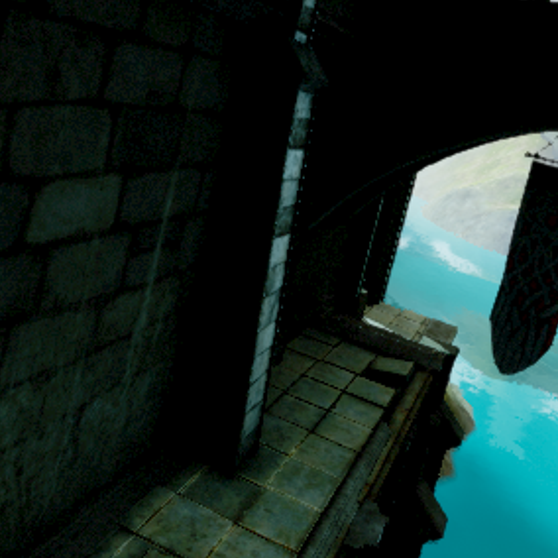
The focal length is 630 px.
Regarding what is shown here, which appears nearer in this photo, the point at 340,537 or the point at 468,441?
the point at 340,537

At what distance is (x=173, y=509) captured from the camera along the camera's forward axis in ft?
26.1

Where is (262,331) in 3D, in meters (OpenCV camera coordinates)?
(-0.19, 0.61, 8.41)

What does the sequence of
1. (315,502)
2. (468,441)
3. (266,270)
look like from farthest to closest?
(468,441) → (315,502) → (266,270)

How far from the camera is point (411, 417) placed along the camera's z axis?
11500 mm

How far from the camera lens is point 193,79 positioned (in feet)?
20.9

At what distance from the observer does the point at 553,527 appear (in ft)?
69.1

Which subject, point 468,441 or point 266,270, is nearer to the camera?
point 266,270

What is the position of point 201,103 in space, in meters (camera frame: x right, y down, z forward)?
(-0.84, -1.91, 6.68)

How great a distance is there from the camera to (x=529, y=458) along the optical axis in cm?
2479

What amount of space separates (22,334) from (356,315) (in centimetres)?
1208

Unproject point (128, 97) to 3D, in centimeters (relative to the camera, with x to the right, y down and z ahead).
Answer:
(-134, -164, 559)

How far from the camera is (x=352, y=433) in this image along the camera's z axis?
33.9ft

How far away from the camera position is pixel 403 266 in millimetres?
57979

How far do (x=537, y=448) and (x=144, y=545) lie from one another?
21.8 meters

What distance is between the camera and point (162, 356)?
7993 millimetres

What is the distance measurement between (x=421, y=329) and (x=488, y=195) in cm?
5169

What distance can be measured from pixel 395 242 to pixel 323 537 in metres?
12.8

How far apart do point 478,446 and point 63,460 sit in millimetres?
20375

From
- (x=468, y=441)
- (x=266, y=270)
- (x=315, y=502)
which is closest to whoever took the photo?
(x=266, y=270)

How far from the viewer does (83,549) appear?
7203 mm

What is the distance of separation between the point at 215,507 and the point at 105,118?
4.92m
